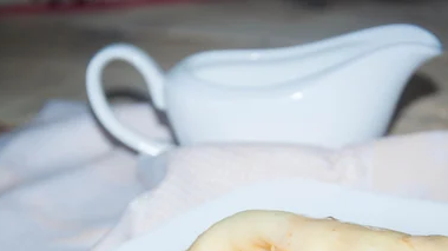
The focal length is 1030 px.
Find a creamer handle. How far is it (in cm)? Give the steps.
Position in the image: (103, 103)
Edges: (112, 44), (142, 152)
Size in pixels = sqrt((142 - 112)^2 + (152 - 44)^2) = 112 px
Physical size ≈ 5.4 cm
Depth = focal length * physical size / size in pixels = 1030 * 5.4 / 112 = 49.7 cm
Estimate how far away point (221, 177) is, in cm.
43.8
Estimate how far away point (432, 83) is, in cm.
57.1
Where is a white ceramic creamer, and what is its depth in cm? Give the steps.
Position in the image: (274, 88)
Edges: (93, 110), (440, 50)
Size in pixels = sqrt((440 - 93)^2 + (110 - 50)^2) = 352 px
Physical size ≈ 15.6 cm
Depth = focal length * physical size / size in pixels = 1030 * 15.6 / 352 = 45.6 cm
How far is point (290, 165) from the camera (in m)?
0.438
